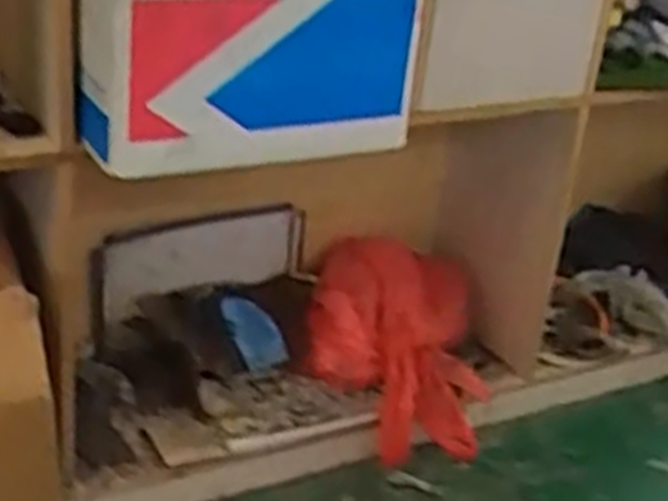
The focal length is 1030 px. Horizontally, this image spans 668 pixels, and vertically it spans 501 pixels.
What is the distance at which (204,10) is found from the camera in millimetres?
991

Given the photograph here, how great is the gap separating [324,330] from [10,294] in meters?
0.607

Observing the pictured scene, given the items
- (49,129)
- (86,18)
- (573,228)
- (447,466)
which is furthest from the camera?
(573,228)

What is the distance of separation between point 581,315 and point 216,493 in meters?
0.776

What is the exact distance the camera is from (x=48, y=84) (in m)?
1.147

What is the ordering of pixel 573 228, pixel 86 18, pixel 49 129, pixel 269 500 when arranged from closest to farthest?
pixel 86 18 → pixel 49 129 → pixel 269 500 → pixel 573 228

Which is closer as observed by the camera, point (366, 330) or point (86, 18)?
point (86, 18)

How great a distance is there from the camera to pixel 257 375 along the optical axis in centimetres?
163.1

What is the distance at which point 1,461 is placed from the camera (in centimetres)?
115.1

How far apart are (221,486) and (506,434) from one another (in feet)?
1.649

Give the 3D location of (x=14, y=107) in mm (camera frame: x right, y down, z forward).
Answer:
(-402, -180, 1271)

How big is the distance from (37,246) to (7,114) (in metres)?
0.168

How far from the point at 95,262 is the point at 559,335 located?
0.832 meters

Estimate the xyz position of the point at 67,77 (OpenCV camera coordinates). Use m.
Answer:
(-0.297, -0.192, 1.126)

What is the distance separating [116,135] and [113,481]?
22.80 inches

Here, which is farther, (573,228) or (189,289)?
(573,228)

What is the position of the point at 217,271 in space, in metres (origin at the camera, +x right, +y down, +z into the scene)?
(-0.193, 0.035, 1.702)

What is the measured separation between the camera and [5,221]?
4.164ft

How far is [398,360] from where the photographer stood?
1646 millimetres

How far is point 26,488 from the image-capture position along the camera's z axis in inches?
47.21

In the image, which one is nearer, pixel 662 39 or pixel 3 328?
pixel 3 328

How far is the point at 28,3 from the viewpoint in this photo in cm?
113.7

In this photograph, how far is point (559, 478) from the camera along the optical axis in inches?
67.24
